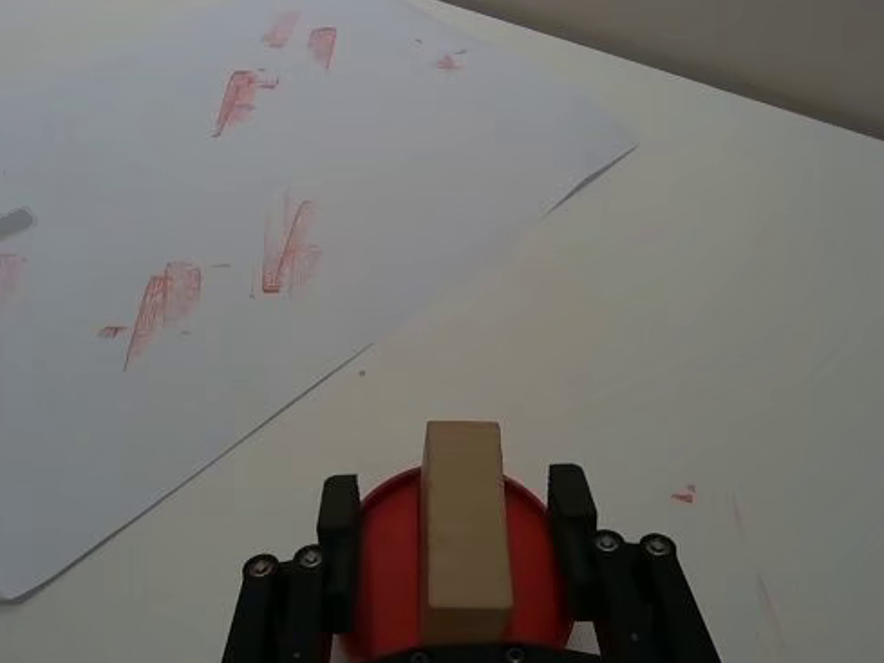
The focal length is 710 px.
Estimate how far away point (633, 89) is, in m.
0.343
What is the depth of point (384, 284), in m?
0.259
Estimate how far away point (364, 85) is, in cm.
33.0
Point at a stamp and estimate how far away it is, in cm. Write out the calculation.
Pixel: (463, 528)
Edge pixels: (422, 532), (507, 532)
Apparent span = 507 - 422 = 85 px
True span ≈ 1.7 cm
Depth = focal length · true span / apparent span = 710 · 1.7 / 85 = 14.2 cm
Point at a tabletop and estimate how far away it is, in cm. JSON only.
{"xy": [798, 295], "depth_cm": 27.1}
